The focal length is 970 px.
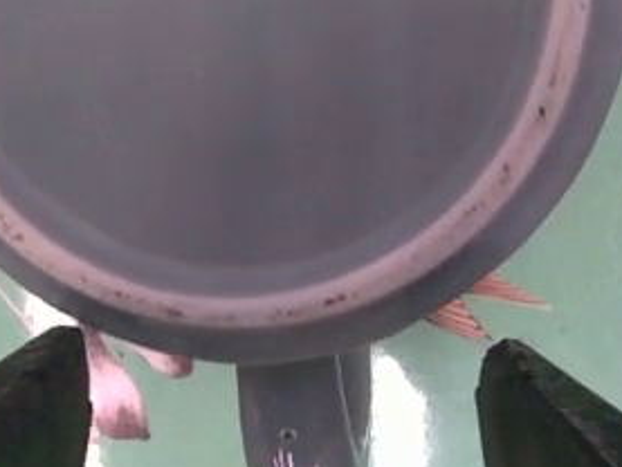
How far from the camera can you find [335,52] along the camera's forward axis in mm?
124

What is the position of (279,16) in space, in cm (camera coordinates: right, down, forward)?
(-0.4, -2.8, 12.4)

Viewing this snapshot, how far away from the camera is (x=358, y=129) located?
125 mm

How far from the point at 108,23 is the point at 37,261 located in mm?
33

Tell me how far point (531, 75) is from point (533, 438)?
44mm

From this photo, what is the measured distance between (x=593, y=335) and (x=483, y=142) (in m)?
0.102

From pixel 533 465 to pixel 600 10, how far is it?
55 millimetres

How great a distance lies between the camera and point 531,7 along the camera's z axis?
0.392ft

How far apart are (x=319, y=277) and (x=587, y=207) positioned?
0.096 meters

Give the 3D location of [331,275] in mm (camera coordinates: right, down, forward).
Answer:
(3, 5, 127)

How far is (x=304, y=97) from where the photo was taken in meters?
0.125

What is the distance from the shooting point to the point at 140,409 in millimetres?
228

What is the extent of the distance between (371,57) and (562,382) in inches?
1.86

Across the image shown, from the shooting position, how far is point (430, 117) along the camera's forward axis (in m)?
0.123

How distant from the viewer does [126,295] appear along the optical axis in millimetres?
130

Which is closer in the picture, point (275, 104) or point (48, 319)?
point (275, 104)

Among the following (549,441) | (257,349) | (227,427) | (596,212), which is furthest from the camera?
(227,427)

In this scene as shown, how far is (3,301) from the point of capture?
0.746 feet

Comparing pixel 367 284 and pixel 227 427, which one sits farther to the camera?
pixel 227 427

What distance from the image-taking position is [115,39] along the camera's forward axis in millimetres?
127

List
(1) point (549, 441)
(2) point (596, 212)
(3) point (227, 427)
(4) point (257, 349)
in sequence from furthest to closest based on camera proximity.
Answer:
(3) point (227, 427) > (2) point (596, 212) > (4) point (257, 349) > (1) point (549, 441)

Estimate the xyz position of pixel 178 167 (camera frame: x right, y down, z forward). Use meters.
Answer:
(-0.017, -0.009, 0.128)

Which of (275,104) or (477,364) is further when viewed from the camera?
(477,364)
